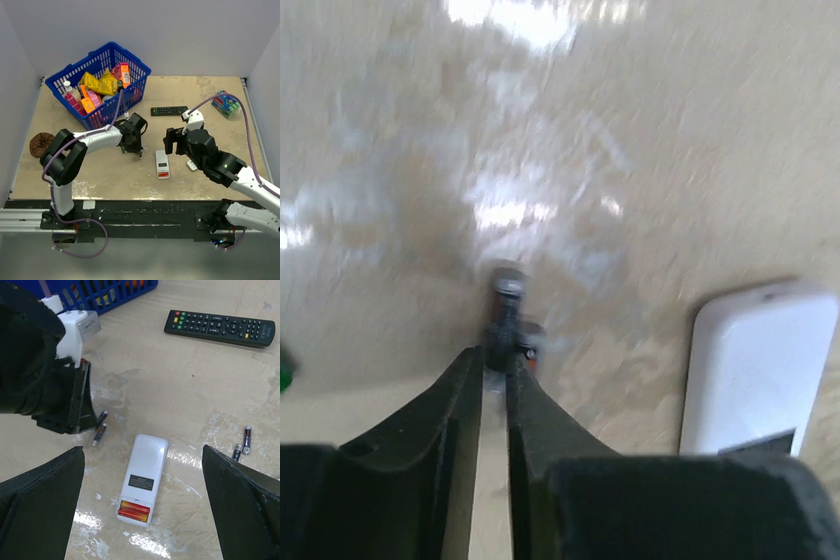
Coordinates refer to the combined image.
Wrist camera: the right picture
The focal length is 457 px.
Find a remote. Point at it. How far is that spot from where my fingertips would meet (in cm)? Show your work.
Where the fingertips would meet: pixel (493, 358), depth ≈ 14.8 cm
Remote: pixel (756, 367), depth ≈ 16.8 cm
Forward = object depth − fingertip depth = 16.8 − 14.8 = 2.0 cm
Right of the fingertips ≈ 9.7 cm
Down from the fingertips ≈ 0.7 cm
Straight-line distance = √(forward² + right² + down²) = √(2.0² + 9.7² + 0.7²) = 9.9 cm
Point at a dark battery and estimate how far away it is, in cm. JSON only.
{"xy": [509, 306], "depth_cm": 14.4}
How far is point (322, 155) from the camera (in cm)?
11.8
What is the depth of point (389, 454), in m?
0.069
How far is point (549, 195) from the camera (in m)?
0.138
